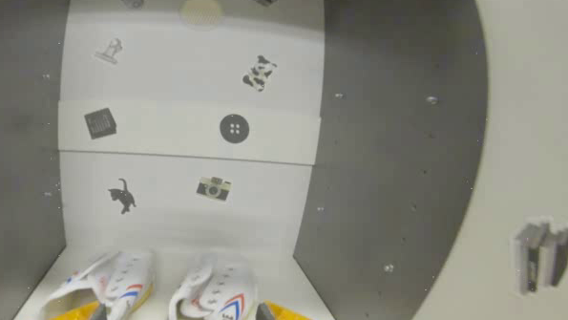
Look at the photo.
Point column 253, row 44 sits 392 millimeters from the camera.
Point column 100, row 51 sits 324 millimeters from the camera.
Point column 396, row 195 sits 263 millimeters from the camera.
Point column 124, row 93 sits 345 millimeters from the camera.
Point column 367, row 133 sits 319 millimeters from the camera.
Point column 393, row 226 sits 260 millimeters from the camera.
